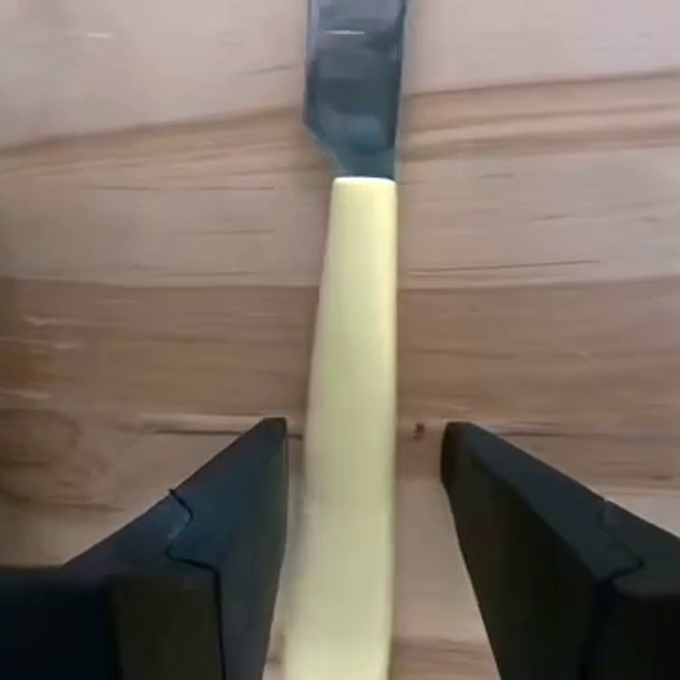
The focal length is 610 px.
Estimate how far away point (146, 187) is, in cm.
11.1
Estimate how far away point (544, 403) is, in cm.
10.6
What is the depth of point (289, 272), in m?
0.11
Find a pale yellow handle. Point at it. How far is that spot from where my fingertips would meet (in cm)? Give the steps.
Where the fingertips would meet: pixel (380, 451), depth ≈ 11.0 cm
Pale yellow handle: pixel (339, 624), depth ≈ 10.9 cm
Forward = object depth - fingertip depth = 10.9 - 11.0 = -0.1 cm
Right of the fingertips ≈ -0.7 cm
Down from the fingertips ≈ 3.1 cm
Distance = √(forward² + right² + down²) = √((-0.1)² + (-0.7)² + 3.1²) = 3.2 cm
